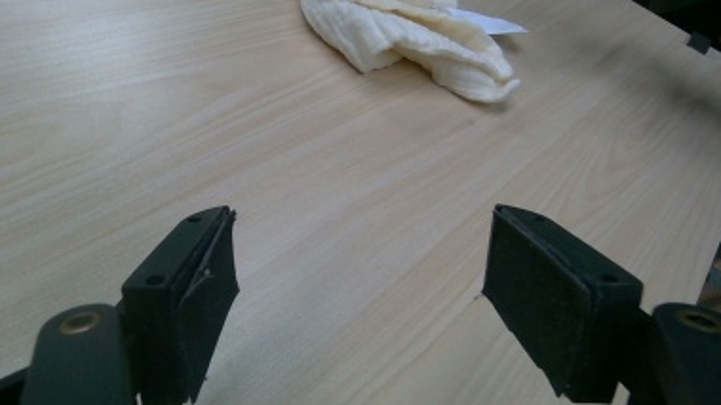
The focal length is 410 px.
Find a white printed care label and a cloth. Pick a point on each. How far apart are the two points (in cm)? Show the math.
White printed care label: at (505, 27), depth ≈ 32.7 cm
Cloth: at (381, 19), depth ≈ 25.8 cm
Offset in the image plane ≈ 11.2 cm
Depth offset = 32.7 − 25.8 = 6.9 cm
Total distance = √(offset in the image plane² + depth offset²) = √(11.2² + 6.9²) = 13.2 cm
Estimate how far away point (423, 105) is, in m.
0.255
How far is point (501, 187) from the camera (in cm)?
22.8
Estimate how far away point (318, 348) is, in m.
0.153
